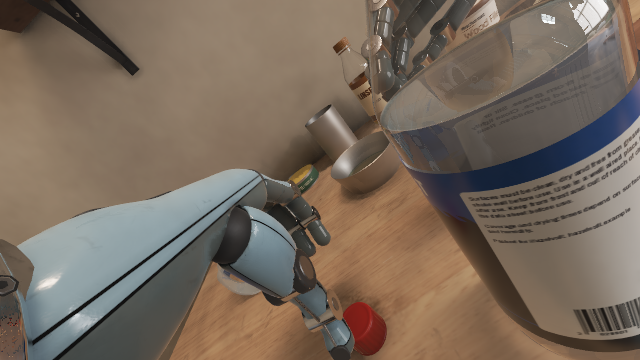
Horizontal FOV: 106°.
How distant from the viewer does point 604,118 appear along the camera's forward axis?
0.205 ft

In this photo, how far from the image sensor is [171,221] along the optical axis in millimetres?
70

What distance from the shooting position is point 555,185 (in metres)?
0.071

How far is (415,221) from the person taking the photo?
275mm

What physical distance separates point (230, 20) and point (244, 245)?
62.2cm

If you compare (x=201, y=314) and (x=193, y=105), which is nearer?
(x=201, y=314)

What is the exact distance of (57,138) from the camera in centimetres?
59.8

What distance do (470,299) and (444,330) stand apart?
30 mm

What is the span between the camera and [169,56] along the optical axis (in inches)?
22.24

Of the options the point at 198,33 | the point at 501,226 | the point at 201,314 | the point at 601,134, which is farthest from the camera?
the point at 198,33

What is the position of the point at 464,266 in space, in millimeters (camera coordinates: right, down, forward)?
(120, 72, 202)

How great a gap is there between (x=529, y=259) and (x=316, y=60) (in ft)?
2.013

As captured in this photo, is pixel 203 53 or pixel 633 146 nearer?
pixel 633 146

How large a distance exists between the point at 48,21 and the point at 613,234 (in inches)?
34.55

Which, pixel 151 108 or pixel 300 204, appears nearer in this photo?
pixel 300 204

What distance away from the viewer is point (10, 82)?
1.796 ft

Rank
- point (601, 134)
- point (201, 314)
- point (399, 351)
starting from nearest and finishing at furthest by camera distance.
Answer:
1. point (601, 134)
2. point (399, 351)
3. point (201, 314)

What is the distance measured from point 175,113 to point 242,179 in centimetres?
60.3

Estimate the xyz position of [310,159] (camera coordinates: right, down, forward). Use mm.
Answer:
(-27, -58, 691)

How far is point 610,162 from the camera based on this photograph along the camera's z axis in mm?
68

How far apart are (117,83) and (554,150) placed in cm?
77.1

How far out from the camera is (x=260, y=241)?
105mm

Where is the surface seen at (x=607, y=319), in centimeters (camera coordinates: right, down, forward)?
(11.5, 5.6, 9.7)
